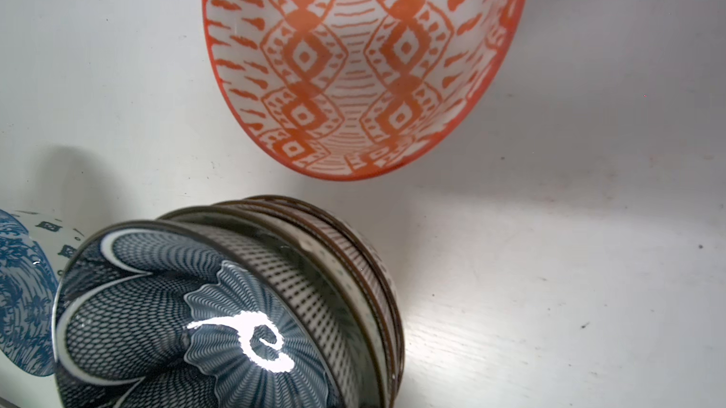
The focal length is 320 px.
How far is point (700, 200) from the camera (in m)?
0.128
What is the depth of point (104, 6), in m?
0.212
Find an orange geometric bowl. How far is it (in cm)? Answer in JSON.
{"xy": [357, 47], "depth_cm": 15.5}
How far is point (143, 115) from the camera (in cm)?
21.8
